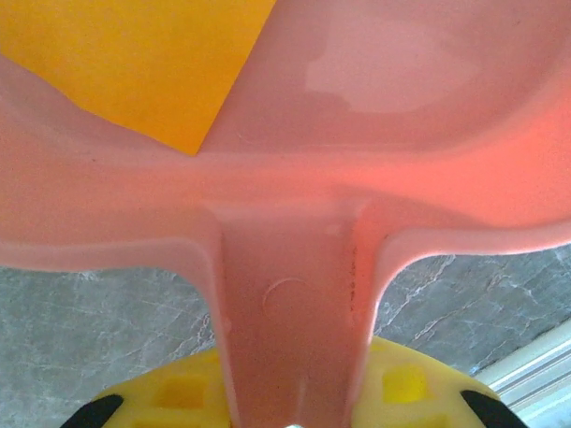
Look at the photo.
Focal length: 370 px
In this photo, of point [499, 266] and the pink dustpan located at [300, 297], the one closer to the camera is the pink dustpan located at [300, 297].
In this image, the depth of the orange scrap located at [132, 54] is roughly 0.069 m.
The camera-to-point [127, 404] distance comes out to 0.061 m.
